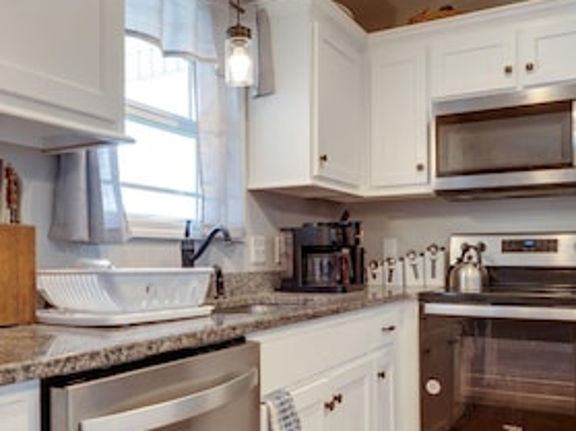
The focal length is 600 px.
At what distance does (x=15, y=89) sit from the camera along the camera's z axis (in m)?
1.36

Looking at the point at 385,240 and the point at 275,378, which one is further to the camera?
the point at 385,240

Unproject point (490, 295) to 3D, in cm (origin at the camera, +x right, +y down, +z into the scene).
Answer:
(82, 33, 242)

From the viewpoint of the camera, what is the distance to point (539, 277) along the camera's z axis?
285cm

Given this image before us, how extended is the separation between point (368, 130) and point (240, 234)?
99cm

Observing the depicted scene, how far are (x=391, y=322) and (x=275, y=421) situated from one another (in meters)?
1.08

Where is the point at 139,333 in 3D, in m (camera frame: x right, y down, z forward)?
(-0.32, 0.25, 1.26)

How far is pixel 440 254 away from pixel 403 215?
0.32 metres

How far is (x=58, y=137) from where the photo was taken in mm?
1645

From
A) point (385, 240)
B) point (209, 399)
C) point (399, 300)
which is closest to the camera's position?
point (209, 399)

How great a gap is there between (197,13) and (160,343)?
1464 millimetres

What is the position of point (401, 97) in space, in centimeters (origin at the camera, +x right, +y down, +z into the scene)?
(56, -57, 304)

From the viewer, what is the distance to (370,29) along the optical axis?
3591 millimetres

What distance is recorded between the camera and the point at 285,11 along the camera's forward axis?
2.67 metres

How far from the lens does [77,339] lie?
1.20 metres

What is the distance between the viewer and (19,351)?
40.6 inches

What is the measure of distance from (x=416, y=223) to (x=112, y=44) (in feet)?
6.82

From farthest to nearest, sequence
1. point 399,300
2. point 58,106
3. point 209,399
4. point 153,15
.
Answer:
point 399,300, point 153,15, point 58,106, point 209,399

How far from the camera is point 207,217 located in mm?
2345

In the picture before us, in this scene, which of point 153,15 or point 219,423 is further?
point 153,15

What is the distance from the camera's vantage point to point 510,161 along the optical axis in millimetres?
2684

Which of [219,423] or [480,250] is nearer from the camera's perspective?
[219,423]

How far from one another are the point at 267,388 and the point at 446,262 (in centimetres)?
183
